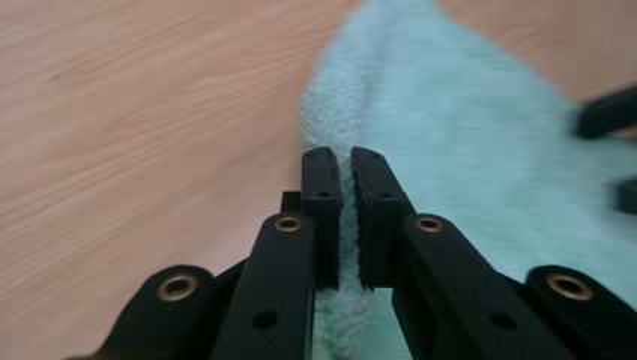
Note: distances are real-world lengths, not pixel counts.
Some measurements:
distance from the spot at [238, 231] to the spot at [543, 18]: 290 millimeters
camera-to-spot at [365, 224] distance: 86 millimeters
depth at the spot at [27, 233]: 139 millimeters
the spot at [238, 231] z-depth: 145 millimeters
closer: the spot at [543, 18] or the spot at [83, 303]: The spot at [83, 303]
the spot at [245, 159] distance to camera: 167 millimeters
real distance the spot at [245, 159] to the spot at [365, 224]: 97 millimeters
